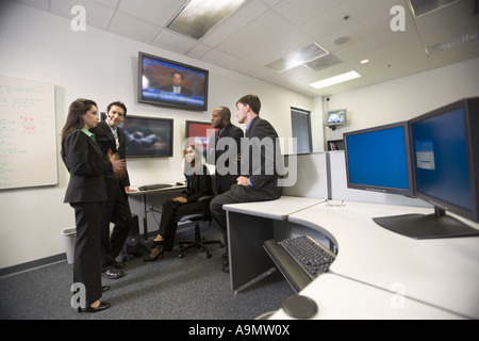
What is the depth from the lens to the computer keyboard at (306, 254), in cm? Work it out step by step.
Edges: (293, 237), (326, 272)
Actual span across the view ≈ 24.0 cm
Span in the image = √((326 - 293)² + (272 - 237)²) = 48 px
Focal length ≈ 210 px
Depth = focal length × actual span / span in the image = 210 × 24.0 / 48 = 105.0 cm
